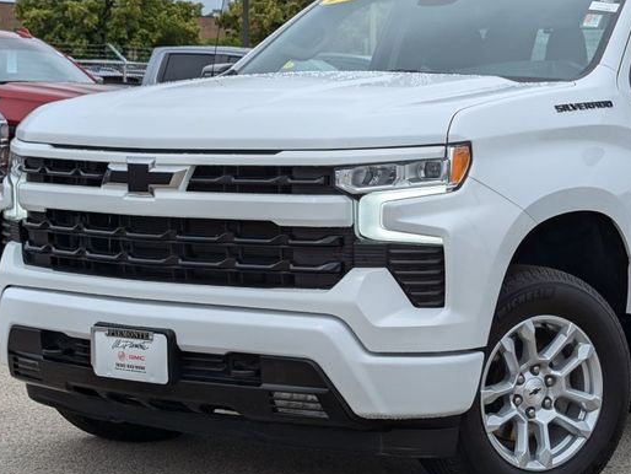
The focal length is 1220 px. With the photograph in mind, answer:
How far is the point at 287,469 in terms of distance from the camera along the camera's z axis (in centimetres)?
439

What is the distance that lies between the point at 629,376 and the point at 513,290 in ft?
2.04

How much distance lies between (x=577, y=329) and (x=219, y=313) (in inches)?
47.7

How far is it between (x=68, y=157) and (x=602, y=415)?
6.35 ft

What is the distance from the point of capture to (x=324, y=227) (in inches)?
137

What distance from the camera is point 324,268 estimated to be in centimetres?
348

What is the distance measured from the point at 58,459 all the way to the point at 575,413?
190cm

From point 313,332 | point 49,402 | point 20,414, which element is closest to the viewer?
point 313,332

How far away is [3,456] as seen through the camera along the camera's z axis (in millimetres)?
4556

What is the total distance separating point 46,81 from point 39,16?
1.47 feet

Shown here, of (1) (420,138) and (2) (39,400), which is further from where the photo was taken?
(2) (39,400)

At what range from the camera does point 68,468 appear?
14.6 ft

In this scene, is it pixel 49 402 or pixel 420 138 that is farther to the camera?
pixel 49 402

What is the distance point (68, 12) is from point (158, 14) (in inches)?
17.5

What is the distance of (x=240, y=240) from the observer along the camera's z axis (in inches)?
141

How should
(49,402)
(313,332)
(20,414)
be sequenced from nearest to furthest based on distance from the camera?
1. (313,332)
2. (49,402)
3. (20,414)

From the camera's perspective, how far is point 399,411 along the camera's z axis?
353 centimetres

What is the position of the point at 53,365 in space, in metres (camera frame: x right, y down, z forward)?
(-0.84, 0.41, 3.93)

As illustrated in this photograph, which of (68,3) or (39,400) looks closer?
(39,400)

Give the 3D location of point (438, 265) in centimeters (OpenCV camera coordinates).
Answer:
(35, 8, 348)

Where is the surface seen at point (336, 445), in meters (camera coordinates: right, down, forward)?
(0.06, 0.62, 3.64)

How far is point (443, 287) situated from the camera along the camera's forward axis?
3.50 meters

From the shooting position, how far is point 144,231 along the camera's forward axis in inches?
148
